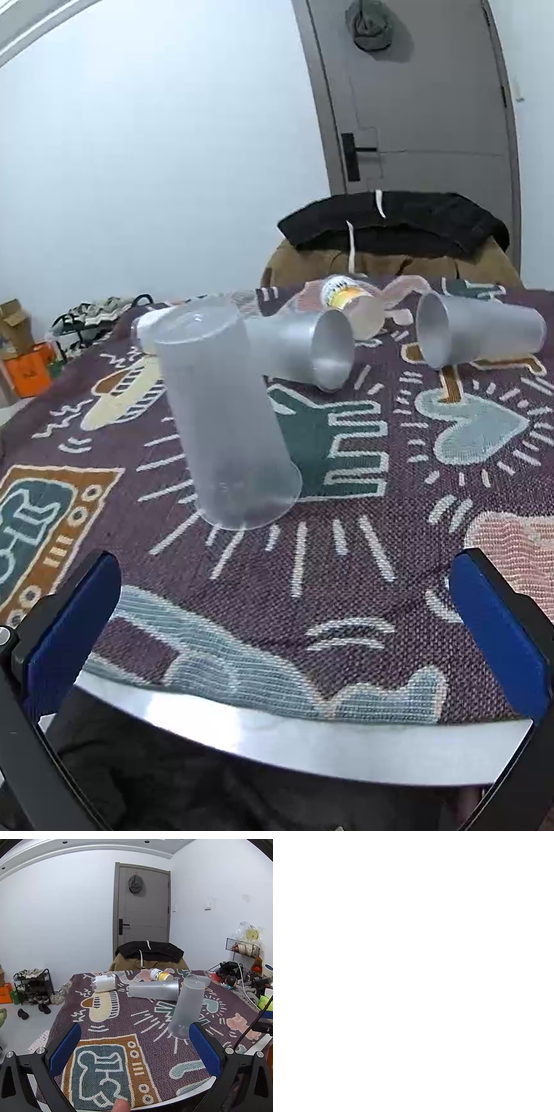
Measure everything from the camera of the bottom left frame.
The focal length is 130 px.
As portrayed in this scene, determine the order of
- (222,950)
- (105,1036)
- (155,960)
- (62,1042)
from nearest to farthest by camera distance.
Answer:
(62,1042) < (105,1036) < (155,960) < (222,950)

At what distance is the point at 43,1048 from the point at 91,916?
6.186 ft

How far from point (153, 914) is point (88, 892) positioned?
1.04 meters

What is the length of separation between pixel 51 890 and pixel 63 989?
1.73 metres

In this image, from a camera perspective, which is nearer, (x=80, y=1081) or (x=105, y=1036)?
(x=80, y=1081)

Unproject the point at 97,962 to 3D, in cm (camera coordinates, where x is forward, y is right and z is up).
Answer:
(188.6, -58.9, 20.0)

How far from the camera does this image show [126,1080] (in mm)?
195

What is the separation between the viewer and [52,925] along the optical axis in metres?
1.49

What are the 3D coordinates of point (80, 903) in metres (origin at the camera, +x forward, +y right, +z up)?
(1.497, -0.785, 1.043)

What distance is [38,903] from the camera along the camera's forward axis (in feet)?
4.19

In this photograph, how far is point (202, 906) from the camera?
1183mm

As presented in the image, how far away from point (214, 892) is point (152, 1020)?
1.38m

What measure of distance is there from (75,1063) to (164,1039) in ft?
0.76

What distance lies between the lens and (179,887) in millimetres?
1514

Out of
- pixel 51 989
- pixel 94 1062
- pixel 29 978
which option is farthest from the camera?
pixel 51 989

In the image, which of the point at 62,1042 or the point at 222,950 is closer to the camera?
the point at 62,1042

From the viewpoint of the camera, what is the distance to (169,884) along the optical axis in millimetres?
1704

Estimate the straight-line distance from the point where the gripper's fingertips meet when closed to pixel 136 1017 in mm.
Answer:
279

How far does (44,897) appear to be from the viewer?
1.27 m

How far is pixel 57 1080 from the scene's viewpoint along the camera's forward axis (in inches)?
6.22

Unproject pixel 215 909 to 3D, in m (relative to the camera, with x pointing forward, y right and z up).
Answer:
(1.004, 0.802, 0.688)

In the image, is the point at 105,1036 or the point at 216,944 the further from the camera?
the point at 216,944

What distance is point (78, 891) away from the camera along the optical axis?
142.3cm

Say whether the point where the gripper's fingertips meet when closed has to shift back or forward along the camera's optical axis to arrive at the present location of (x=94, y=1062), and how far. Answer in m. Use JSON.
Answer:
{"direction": "forward", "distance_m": 0.098}

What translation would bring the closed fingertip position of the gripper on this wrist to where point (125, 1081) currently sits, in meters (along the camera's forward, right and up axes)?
(0.065, -0.018, -0.164)

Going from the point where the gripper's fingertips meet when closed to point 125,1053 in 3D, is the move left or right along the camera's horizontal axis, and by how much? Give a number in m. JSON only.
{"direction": "left", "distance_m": 0.022}

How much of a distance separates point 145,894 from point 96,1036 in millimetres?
1990
